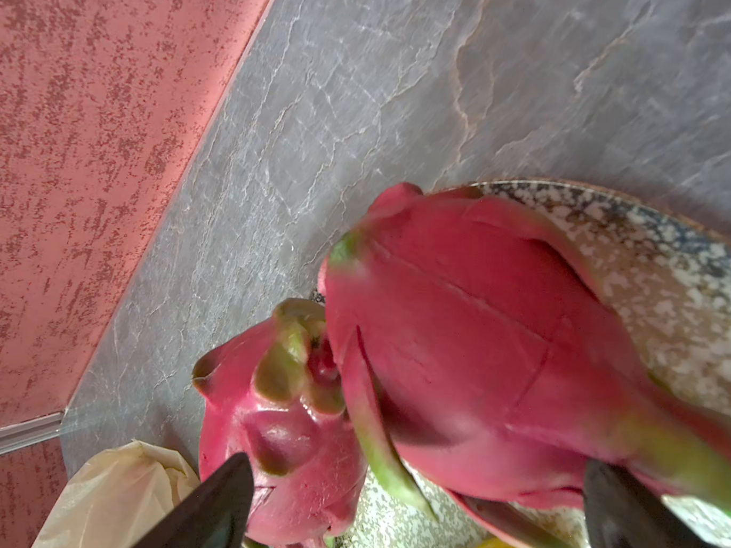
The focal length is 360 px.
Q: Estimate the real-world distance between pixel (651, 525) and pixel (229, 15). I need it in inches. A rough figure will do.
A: Just about 14 in.
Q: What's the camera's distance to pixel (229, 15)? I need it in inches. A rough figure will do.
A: Maybe 12 in.
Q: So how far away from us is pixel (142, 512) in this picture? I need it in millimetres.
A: Roughly 341 mm from the viewpoint.
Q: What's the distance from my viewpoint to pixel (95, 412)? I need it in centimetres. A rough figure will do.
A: 62 cm or so.
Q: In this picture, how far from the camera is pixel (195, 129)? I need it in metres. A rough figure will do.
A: Its depth is about 0.35 m.
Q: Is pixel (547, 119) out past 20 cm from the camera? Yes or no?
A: no
